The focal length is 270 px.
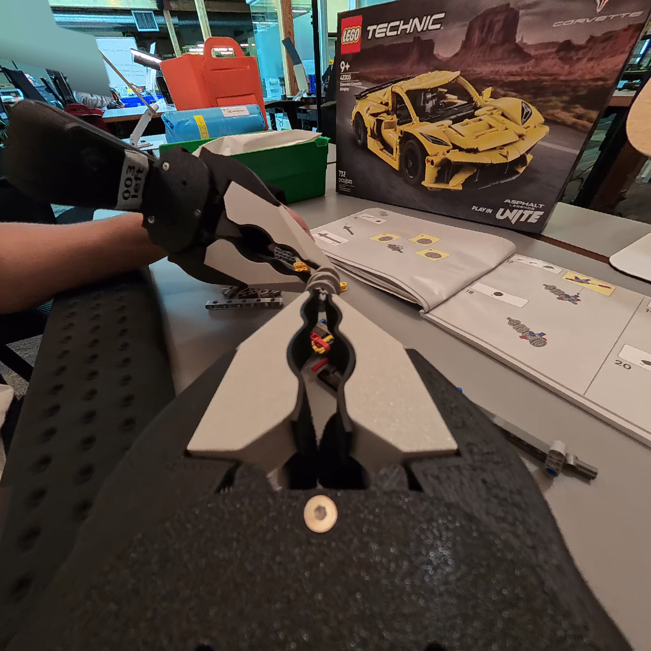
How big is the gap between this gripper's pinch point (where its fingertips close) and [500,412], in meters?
0.158

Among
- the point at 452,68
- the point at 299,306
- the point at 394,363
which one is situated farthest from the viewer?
the point at 452,68

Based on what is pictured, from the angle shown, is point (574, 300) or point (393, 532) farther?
point (574, 300)

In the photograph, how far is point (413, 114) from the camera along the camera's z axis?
42.7 centimetres

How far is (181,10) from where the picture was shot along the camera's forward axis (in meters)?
4.858

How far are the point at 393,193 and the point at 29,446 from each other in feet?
1.855

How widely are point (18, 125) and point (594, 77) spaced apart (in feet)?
1.653

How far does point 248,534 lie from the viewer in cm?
4.7

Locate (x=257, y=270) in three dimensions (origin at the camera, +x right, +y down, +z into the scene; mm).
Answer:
(-50, -40, 198)

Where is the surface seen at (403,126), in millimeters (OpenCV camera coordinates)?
(127, -323, 444)

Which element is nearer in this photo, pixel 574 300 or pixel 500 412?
pixel 500 412

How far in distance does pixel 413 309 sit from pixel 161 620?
0.286 metres

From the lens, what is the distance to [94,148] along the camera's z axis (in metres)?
0.149

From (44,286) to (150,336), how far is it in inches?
6.14

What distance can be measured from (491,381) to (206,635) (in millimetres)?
237

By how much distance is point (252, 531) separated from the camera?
0.047 meters

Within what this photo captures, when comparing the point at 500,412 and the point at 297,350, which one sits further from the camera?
the point at 500,412

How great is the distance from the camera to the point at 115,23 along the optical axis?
4557mm

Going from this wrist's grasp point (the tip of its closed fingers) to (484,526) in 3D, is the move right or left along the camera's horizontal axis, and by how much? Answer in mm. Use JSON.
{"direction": "right", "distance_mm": 29}

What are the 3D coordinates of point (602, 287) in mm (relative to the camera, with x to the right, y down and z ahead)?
(301, -41, 297)

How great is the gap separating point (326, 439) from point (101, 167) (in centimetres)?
21.9

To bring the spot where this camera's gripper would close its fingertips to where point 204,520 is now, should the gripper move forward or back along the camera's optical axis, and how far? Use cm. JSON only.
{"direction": "back", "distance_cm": 10.4}

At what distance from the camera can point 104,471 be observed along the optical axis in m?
0.161

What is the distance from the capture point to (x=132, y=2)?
4526 millimetres

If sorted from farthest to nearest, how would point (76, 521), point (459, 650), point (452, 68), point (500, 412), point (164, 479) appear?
1. point (452, 68)
2. point (500, 412)
3. point (76, 521)
4. point (164, 479)
5. point (459, 650)

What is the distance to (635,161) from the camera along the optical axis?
1.688 metres

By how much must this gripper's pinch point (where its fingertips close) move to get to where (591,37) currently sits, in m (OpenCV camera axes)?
(0.282, -0.289, 0.137)
